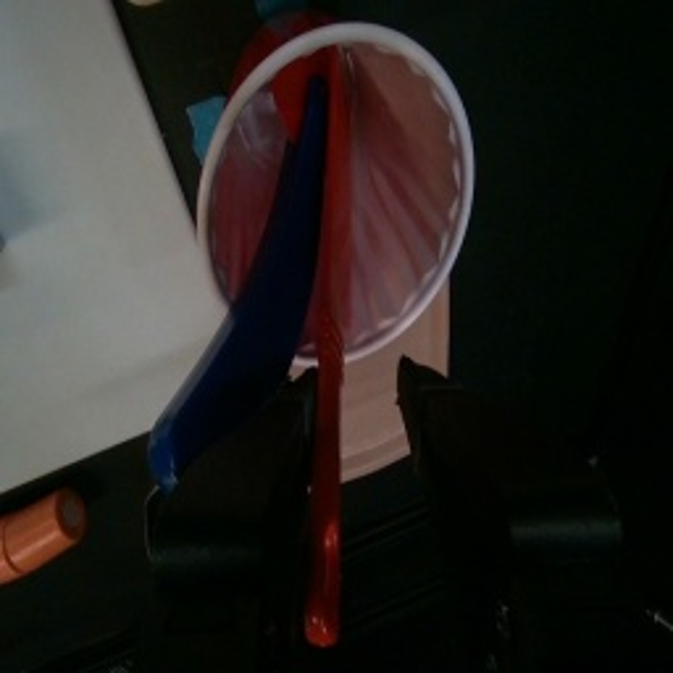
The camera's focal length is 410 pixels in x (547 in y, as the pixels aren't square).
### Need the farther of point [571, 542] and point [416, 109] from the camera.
point [416, 109]

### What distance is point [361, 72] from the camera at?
~0.188 m

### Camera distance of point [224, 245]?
~0.144 m

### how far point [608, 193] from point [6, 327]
~0.403 m

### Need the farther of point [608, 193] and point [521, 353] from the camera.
point [521, 353]

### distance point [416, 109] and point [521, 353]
~0.272 m

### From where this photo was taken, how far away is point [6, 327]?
~0.227 m

